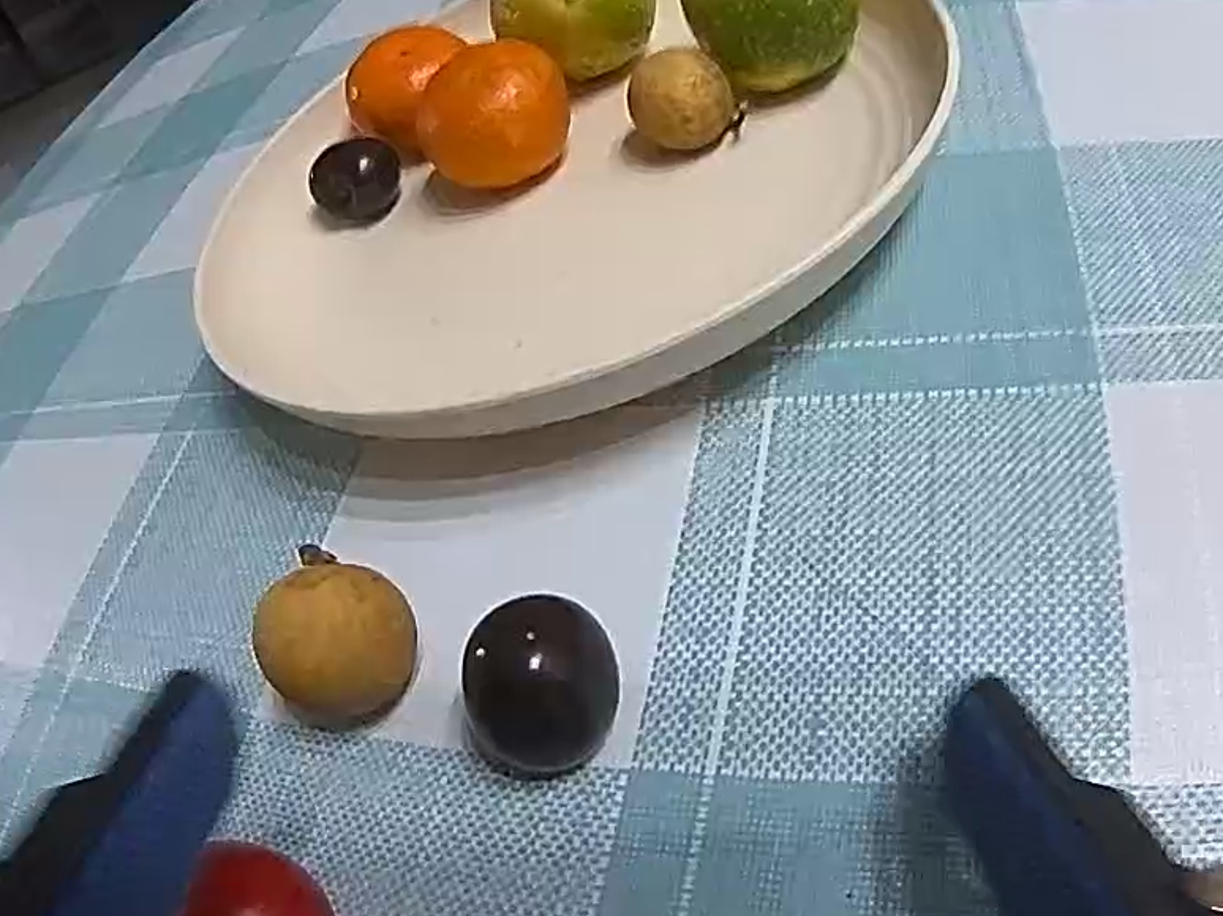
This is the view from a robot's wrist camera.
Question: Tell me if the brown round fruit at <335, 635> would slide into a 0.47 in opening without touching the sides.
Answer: no

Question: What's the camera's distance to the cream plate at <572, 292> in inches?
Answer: 8.8 in

